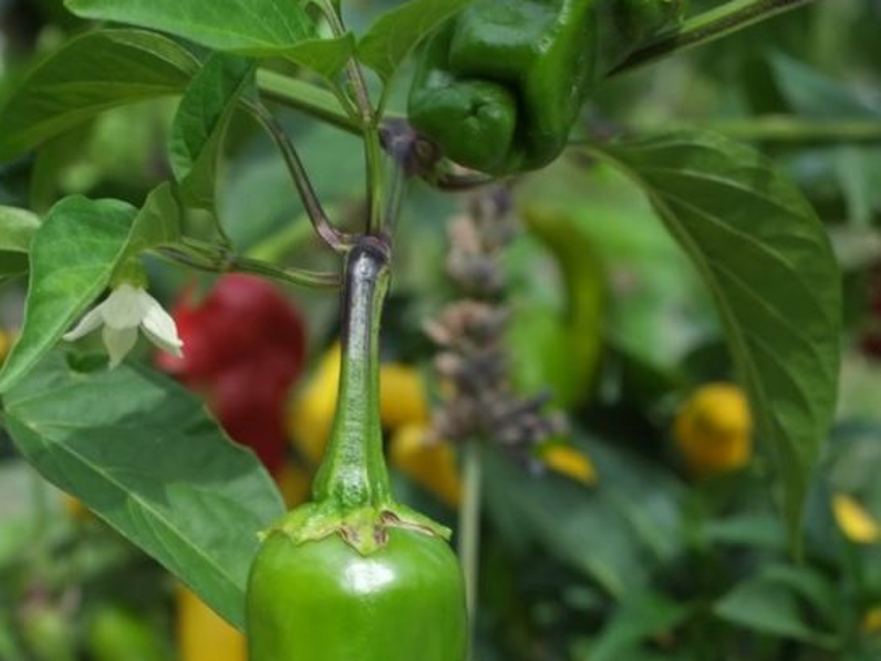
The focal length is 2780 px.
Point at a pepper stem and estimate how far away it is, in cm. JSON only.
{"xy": [358, 388], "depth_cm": 34.5}
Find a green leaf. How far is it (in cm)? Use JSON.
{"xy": [754, 283], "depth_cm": 41.5}
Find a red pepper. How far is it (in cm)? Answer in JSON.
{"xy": [243, 359], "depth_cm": 58.0}
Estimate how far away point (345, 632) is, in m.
0.340
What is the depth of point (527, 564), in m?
0.561
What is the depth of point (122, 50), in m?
0.355
